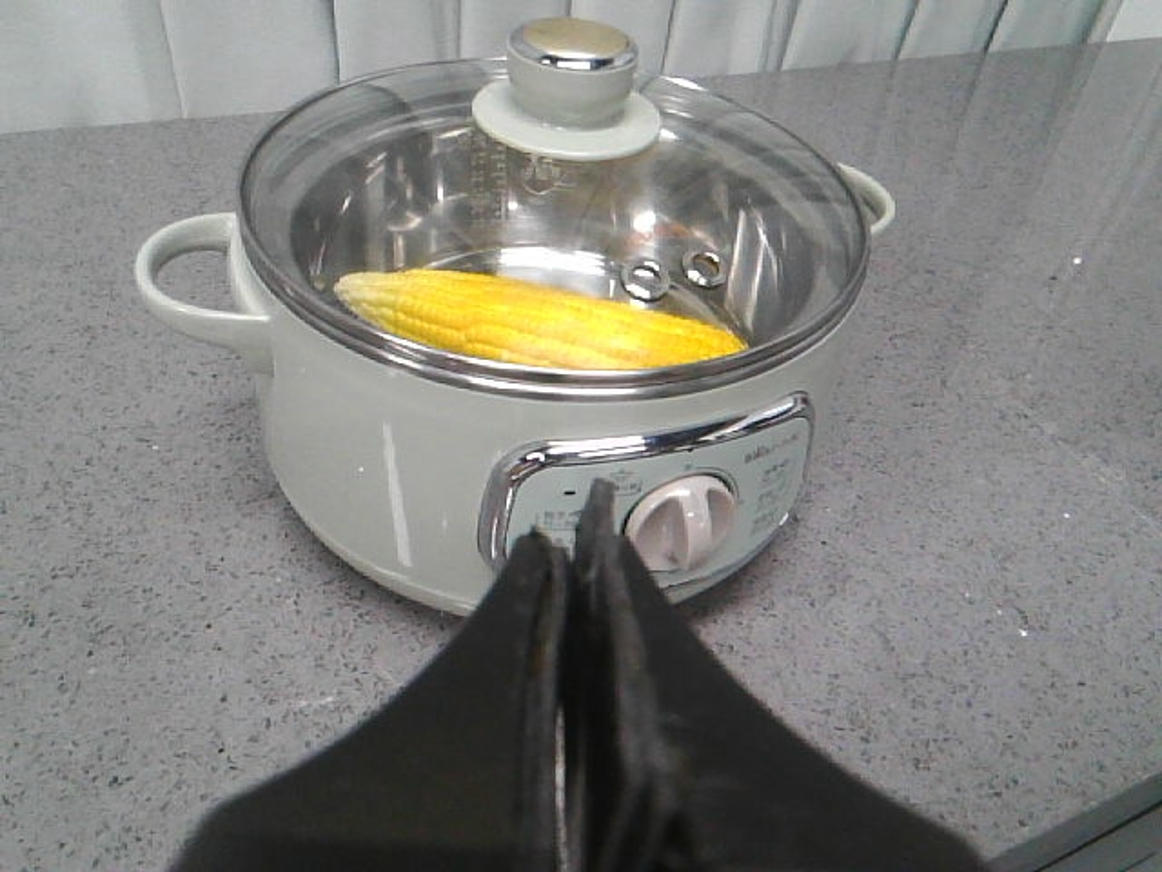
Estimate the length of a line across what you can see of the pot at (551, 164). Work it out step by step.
Physical size: about 23.6 cm
Edge pixels: (247, 160), (801, 482)
Size in the image = sqrt((801 - 247)^2 + (482 - 160)^2) = 641 px
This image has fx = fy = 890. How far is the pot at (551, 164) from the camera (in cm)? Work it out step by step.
Depth = focal length * physical size / size in the image = 890 * 23.6 / 641 = 32.8 cm
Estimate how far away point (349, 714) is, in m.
0.323
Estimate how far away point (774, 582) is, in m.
0.384
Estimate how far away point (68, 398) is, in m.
0.434
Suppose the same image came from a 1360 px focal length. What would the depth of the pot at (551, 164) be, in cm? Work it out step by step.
Depth = focal length * physical size / size in the image = 1360 * 23.6 / 641 = 50.1 cm
